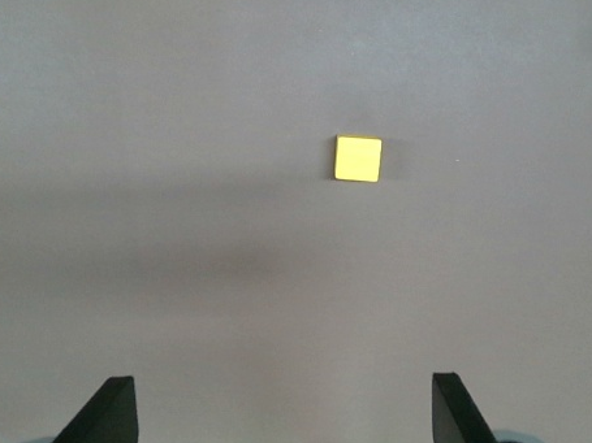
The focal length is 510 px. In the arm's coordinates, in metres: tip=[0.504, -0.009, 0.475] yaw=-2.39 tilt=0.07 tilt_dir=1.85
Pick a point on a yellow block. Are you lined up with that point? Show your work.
Yellow block: pixel (357, 152)
Where the gripper would land: (318, 180)
Error right in the image ≈ 0.046 m
Error up in the image ≈ 0.038 m
Image right, in the arm's axes = (cos(yaw), sin(yaw)) = (cos(-2.39), sin(-2.39)) = (-0.731, -0.683)
Image up, in the arm's axes = (-sin(yaw), cos(yaw)) = (0.683, -0.731)
Move = error right · image right + error up · image up = 0.046 · (-0.731, -0.683) + 0.038 · (0.683, -0.731) = (-0.008, -0.059) m
Target = tip + move = (0.504, -0.009) + (-0.008, -0.059) = (0.496, -0.068) m
Length of the move = √((-0.008)² + (-0.059)²) = 0.060 m
Lined up (within 0.02 m)? 0.060 ≥ 0.02, so no
